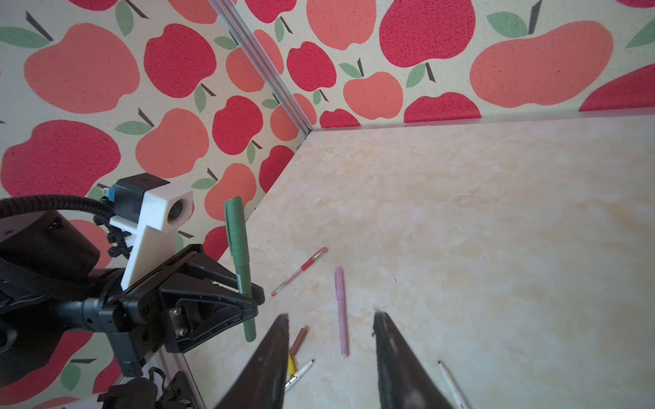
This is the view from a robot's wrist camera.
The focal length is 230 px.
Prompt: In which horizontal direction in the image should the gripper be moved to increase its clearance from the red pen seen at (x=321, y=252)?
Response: right

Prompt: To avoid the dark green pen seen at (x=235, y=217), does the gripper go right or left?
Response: right

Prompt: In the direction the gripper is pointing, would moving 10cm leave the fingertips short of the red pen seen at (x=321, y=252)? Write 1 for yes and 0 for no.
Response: 1

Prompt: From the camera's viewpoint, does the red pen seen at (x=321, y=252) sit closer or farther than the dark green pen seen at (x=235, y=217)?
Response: farther

